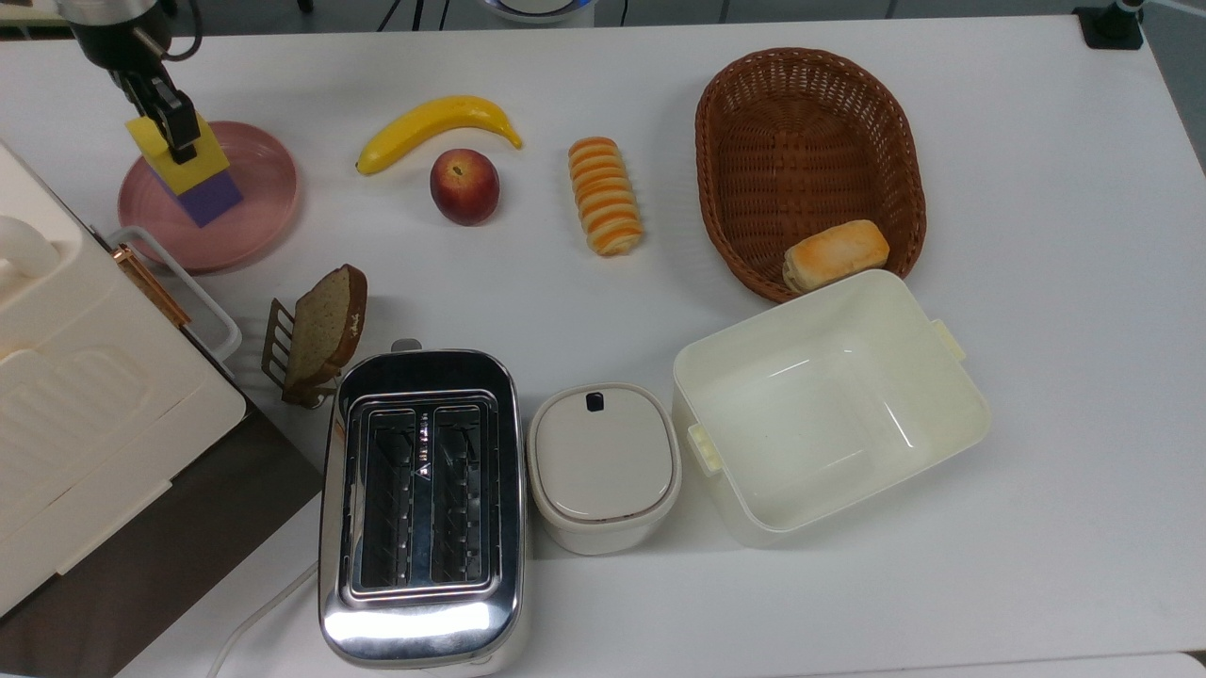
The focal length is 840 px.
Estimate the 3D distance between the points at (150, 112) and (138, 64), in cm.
6.0
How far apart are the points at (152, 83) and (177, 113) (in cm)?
3.4
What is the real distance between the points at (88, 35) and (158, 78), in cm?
6.6
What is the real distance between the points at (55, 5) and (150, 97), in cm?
10.9
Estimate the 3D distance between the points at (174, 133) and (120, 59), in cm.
7.7
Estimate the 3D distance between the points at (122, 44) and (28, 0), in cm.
6.9
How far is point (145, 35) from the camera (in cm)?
72.1
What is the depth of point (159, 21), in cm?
73.2
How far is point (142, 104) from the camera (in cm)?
77.8
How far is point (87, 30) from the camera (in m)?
0.70
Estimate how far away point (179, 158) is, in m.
0.84
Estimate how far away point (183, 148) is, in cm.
82.9
